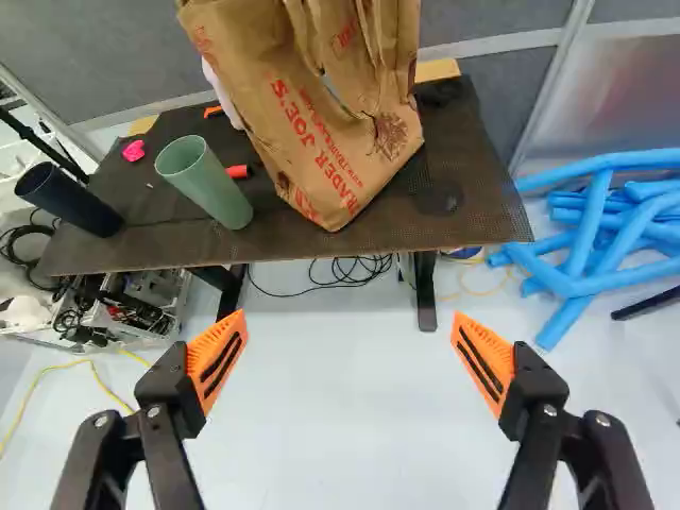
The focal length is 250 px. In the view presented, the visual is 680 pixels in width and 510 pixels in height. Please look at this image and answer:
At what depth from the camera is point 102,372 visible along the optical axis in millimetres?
1100

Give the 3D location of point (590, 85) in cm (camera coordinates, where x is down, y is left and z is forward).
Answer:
(-59.0, -79.8, 81.3)

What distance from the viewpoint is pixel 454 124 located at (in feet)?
1.878

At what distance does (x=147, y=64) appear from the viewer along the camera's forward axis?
2.616 feet

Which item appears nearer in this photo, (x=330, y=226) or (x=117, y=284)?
(x=330, y=226)

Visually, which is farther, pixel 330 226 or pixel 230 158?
pixel 230 158

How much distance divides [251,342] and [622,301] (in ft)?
4.748

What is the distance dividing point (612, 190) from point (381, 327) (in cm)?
118.4

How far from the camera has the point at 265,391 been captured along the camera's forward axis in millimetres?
960

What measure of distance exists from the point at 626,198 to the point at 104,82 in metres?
1.957

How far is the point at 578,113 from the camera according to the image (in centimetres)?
89.3

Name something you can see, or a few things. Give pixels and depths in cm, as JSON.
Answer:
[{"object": "dark table", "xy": [468, 213], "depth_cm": 44.5}, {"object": "black cup", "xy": [70, 201], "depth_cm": 49.8}, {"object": "green cup", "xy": [203, 184], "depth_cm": 41.0}, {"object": "bag", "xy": [320, 118], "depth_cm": 36.7}]

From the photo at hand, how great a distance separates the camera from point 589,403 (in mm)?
788

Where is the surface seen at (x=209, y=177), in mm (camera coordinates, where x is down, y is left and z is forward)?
(-139, 228, 412)

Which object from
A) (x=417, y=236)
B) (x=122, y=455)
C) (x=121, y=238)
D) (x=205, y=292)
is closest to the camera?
(x=122, y=455)

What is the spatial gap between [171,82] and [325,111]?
2.727 feet

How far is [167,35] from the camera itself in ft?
2.406

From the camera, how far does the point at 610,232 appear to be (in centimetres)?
94.3
